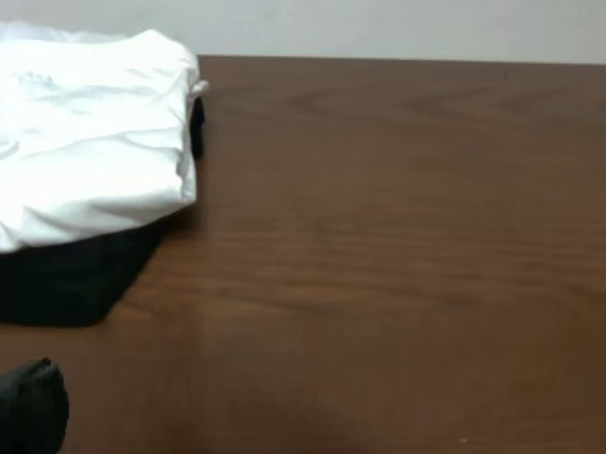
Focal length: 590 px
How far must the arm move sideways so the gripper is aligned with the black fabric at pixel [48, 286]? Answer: Left: 15.5 cm.
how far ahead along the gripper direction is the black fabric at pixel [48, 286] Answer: ~17.8 cm.
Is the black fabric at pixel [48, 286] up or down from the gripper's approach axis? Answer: Down.
